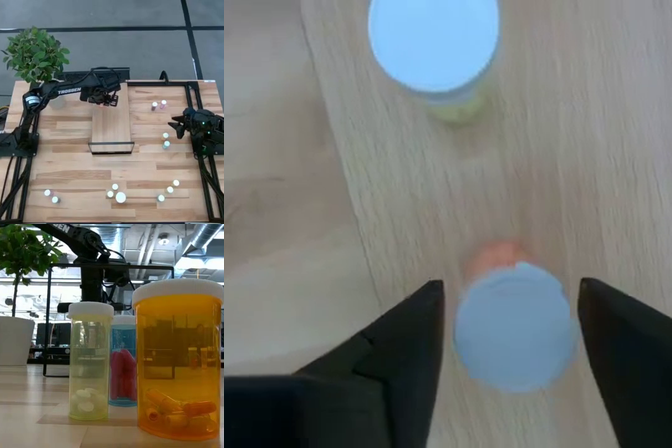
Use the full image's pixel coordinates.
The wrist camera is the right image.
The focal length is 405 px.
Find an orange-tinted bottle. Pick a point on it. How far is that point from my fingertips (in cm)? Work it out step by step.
Where the fingertips would meet: at (511, 298), depth ≈ 11.0 cm
Orange-tinted bottle: at (510, 326), depth ≈ 8.4 cm
Forward = object depth - fingertip depth = 8.4 - 11.0 = -2.6 cm
Right of the fingertips ≈ -0.2 cm
Down from the fingertips ≈ 0.2 cm
Total distance = √(forward² + right² + down²) = √((-2.6)² + (-0.2)² + 0.2²) = 2.6 cm
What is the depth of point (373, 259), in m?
0.146
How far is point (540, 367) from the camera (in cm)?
8.5
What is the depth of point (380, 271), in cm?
14.7
